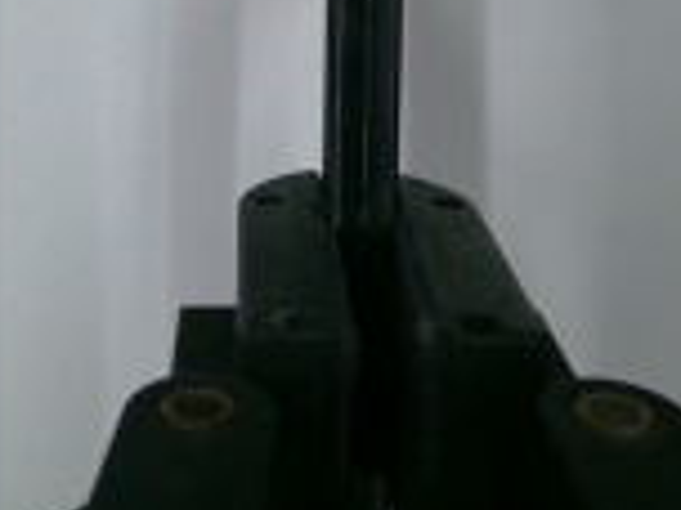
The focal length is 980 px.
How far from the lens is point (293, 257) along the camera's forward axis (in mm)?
92

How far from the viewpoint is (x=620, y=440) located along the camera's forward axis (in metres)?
0.07

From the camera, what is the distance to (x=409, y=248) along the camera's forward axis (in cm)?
9.3

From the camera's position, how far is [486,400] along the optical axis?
0.08 metres

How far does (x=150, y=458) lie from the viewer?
67 mm

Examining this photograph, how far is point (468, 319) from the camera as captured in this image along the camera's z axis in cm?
8.2

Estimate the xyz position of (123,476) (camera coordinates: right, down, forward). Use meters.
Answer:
(-0.015, 0.015, 0.065)

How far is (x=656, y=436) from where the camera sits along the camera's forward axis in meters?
0.07

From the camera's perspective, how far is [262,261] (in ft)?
0.30

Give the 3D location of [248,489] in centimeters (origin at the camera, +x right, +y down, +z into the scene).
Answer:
(-0.6, 1.5, 6.5)

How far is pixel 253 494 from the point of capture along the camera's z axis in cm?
6.4

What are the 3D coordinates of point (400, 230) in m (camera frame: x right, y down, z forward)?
(0.006, -0.003, 0.096)
